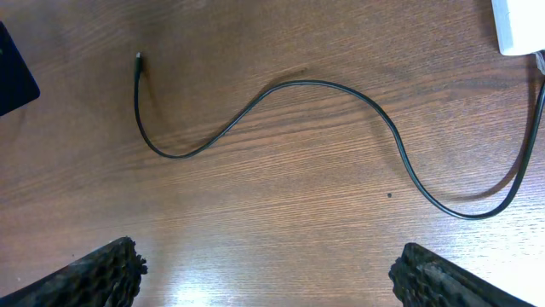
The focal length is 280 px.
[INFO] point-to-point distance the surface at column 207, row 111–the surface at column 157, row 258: 207 mm
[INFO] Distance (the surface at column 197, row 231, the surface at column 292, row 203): 127 mm
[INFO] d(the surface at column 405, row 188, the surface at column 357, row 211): 52 mm
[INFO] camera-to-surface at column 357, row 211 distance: 281 mm
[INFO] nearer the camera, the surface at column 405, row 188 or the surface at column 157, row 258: The surface at column 405, row 188
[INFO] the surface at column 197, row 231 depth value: 341 mm
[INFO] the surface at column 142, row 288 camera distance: 378 mm
